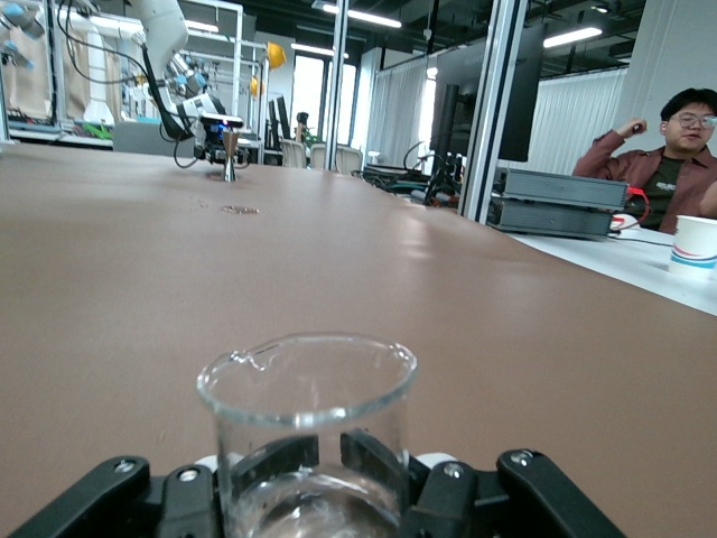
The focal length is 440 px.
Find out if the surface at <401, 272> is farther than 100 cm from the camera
no

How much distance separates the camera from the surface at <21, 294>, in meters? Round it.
Depth: 0.28 m.

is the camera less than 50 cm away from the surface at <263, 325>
yes

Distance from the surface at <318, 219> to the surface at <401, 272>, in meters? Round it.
0.29 m

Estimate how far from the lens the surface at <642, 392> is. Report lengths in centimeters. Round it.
25 cm, roughly.

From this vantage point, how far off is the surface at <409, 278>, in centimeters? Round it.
It's about 43 cm away.

